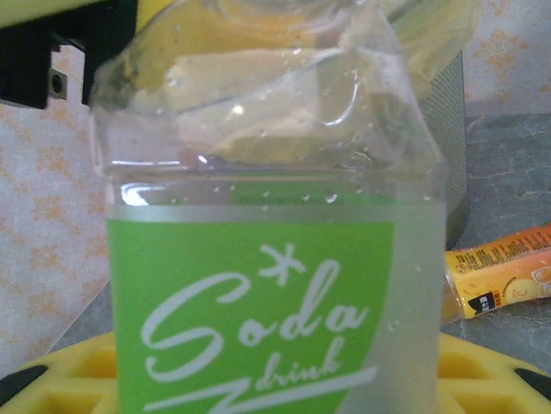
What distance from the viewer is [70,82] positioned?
2.117 ft

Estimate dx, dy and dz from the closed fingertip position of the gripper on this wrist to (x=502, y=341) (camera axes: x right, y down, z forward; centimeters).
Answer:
(19.9, 8.7, 20.4)

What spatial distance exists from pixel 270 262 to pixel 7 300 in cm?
76.6

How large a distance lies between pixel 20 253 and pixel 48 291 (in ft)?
0.312

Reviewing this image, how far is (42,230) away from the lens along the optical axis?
25.13 inches

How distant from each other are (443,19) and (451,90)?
73mm

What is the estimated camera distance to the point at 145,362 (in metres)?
0.048

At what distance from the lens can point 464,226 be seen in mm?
385

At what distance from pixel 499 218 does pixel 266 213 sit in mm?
414

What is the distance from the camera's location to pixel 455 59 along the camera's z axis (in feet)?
0.789

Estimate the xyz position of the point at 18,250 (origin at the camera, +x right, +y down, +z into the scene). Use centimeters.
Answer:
(-48.0, 8.5, 61.4)

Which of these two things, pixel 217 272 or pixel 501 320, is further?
pixel 501 320

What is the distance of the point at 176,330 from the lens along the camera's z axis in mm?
48

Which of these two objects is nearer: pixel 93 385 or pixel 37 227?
pixel 93 385

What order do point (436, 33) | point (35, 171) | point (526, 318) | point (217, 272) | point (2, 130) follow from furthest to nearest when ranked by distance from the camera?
point (35, 171), point (2, 130), point (526, 318), point (436, 33), point (217, 272)

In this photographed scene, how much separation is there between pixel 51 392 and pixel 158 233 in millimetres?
34

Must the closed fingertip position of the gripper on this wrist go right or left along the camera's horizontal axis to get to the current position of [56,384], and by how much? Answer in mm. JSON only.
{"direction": "left", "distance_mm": 39}

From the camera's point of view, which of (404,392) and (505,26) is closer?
(404,392)

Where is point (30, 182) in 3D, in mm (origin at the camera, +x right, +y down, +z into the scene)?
(-459, -40, 616)

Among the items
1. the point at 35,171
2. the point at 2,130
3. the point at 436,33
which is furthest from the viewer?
the point at 35,171

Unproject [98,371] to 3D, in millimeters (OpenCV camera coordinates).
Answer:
(-35, 32, 64)

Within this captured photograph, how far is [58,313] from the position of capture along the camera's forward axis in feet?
2.203

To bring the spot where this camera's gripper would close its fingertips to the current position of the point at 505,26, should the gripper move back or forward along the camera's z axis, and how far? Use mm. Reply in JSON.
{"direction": "forward", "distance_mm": 313}

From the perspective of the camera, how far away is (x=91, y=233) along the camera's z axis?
706mm

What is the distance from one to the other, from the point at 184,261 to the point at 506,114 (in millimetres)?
568

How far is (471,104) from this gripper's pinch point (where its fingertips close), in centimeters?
52.9

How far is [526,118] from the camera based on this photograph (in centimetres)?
45.9
